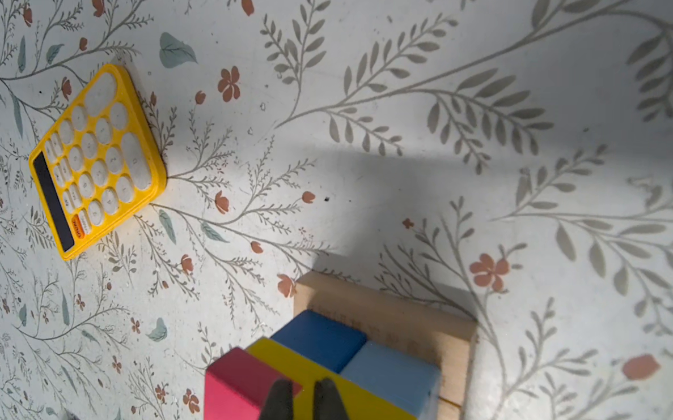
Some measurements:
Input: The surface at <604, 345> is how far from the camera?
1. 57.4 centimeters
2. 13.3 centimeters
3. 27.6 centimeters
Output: 2.
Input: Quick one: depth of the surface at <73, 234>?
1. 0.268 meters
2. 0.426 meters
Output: 1.
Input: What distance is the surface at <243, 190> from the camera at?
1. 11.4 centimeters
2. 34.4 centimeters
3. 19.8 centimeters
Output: 3.
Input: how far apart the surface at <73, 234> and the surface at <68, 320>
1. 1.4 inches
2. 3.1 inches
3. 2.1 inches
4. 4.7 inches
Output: 4.
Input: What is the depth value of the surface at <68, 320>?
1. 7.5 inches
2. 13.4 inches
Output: 2.
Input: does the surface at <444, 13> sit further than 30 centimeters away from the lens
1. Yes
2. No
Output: 2.
